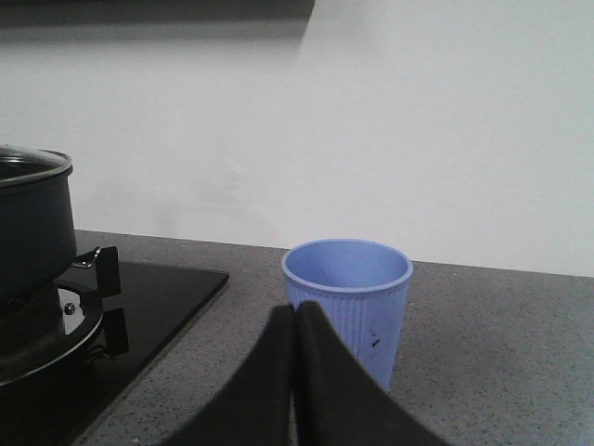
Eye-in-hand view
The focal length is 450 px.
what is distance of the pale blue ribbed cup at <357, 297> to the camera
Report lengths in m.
about 0.248 m
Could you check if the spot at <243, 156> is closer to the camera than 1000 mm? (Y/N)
Y
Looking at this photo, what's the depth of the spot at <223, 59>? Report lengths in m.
about 0.555 m
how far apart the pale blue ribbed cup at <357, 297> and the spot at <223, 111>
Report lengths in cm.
about 38.9 cm
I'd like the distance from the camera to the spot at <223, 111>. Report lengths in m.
about 0.571 m
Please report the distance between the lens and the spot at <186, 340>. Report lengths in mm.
about 400 mm
